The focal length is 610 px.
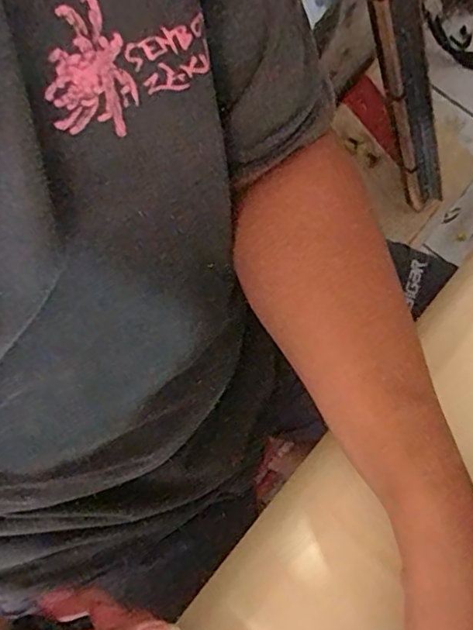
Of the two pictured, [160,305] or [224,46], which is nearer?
[224,46]

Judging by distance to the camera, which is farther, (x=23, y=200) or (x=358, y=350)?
(x=358, y=350)

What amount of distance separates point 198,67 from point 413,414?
0.181 metres

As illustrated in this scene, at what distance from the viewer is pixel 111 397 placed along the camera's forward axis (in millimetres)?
363

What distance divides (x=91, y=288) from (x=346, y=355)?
13.2 centimetres

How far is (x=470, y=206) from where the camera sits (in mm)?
1261

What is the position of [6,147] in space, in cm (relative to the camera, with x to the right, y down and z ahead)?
(-7.9, -5.7, 23.1)

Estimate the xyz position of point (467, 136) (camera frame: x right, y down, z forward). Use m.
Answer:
(0.505, -0.383, 1.318)

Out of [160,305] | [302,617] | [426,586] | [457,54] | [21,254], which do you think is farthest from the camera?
[457,54]

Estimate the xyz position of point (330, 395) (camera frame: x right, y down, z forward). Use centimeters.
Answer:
(5.0, 4.3, 31.3)

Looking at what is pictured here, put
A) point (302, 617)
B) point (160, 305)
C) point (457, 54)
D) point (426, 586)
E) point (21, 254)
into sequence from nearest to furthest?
point (426, 586), point (21, 254), point (302, 617), point (160, 305), point (457, 54)

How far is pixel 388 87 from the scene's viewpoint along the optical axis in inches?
40.28

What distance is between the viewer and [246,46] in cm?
29.4

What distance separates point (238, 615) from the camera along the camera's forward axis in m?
0.313

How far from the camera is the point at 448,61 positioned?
4.467 feet

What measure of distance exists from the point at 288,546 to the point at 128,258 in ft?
0.580

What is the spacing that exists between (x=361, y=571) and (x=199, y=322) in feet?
0.576

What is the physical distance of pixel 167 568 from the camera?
473 mm

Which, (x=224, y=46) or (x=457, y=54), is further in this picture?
(x=457, y=54)

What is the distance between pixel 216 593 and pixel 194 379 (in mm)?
137

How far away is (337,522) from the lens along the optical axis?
1.051ft

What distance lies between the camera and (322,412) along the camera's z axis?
327mm

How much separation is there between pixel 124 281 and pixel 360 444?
0.149m
